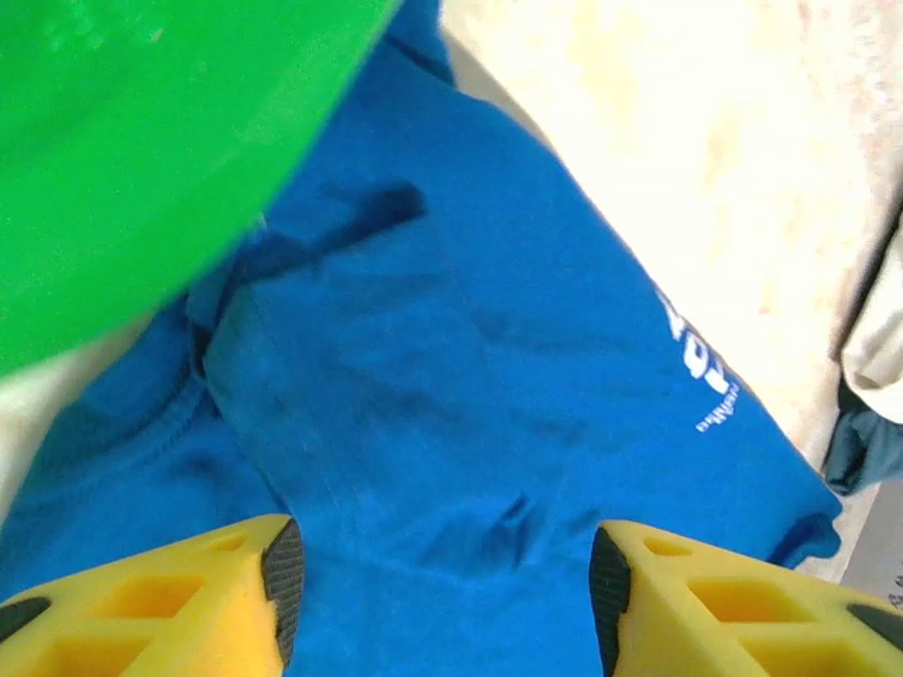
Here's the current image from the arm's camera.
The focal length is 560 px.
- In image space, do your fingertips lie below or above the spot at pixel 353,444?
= below
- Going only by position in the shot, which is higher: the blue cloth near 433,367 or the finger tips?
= the blue cloth near 433,367
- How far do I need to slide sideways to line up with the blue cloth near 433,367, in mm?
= left by 4
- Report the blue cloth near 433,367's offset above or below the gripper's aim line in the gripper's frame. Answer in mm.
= down by 21
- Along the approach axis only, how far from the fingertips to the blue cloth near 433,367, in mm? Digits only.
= 102
